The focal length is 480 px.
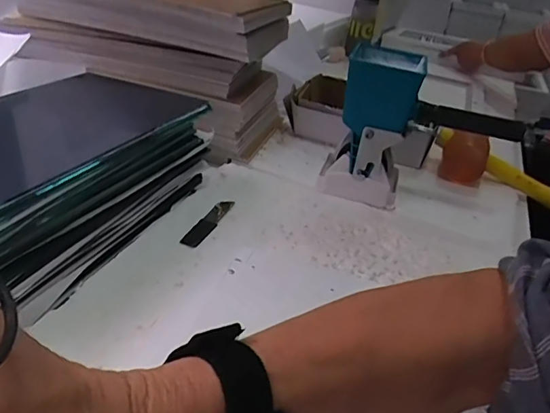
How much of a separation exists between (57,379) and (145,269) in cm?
34.4

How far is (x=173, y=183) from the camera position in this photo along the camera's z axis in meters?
0.58

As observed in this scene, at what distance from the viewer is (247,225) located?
57.0 centimetres

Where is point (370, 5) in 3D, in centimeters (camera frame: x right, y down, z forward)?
(30.7, -64.6, 155.6)

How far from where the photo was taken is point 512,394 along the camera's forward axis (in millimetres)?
255

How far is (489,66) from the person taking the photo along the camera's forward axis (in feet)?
4.42

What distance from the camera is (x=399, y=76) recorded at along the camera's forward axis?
573mm

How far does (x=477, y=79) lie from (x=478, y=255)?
1.06 metres

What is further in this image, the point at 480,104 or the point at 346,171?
the point at 480,104

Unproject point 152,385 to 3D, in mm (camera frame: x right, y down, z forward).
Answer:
(-42, 61, 165)

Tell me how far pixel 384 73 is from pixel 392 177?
191 mm

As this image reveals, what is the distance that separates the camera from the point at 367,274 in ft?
1.69

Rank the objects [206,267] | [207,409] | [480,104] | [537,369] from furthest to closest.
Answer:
[480,104] → [206,267] → [537,369] → [207,409]

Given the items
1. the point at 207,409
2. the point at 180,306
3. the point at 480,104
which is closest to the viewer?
the point at 207,409

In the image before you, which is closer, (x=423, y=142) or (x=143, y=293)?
(x=143, y=293)

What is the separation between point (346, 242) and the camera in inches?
22.27

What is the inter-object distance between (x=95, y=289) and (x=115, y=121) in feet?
1.52

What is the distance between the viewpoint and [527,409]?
25.1cm

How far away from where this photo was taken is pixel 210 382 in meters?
0.18

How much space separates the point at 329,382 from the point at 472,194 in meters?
0.58

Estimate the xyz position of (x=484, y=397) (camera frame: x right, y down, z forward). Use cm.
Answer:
(12.0, 10.9, 27.6)

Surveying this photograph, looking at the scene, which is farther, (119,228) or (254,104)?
(254,104)

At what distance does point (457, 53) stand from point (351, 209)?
3.281 feet
